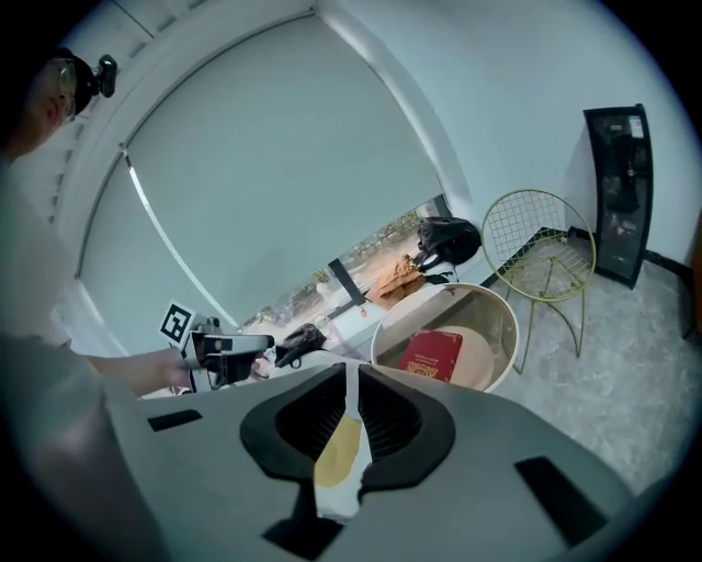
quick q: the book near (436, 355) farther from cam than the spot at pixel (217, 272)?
no

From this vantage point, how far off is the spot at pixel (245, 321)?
~1007 millimeters

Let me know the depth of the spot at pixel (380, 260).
~1277 millimeters

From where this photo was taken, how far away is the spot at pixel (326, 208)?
~878 millimeters

